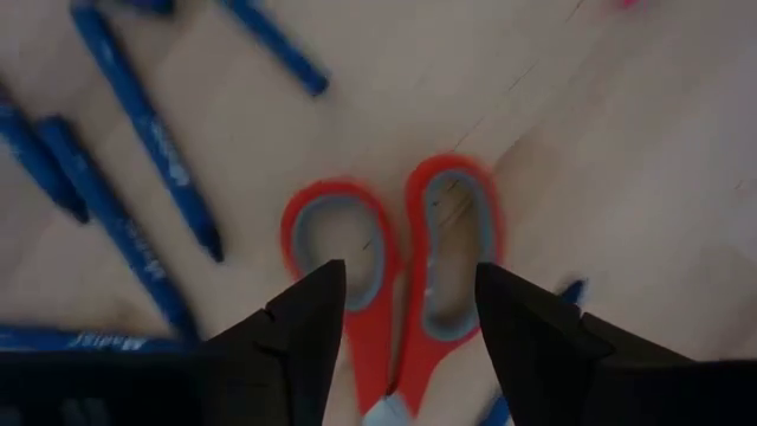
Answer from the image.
**Question:** For the red-handled scissors to have a smaller x coordinate than the blue crayon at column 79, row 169, which way must the x-axis increase across the image: right or left? Format: JSON
**Answer:** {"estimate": "left"}

**Question:** To separate the red-handled scissors from the blue crayon by inserting the gripper between them, on which side of the red-handled scissors does it enter in the image, left or right? Format: JSON
**Answer:** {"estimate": "left"}

**Question:** Which of the red-handled scissors or the blue crayon leaves more empty space between itself and the top of the image? Format: JSON
**Answer:** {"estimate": "the red-handled scissors"}

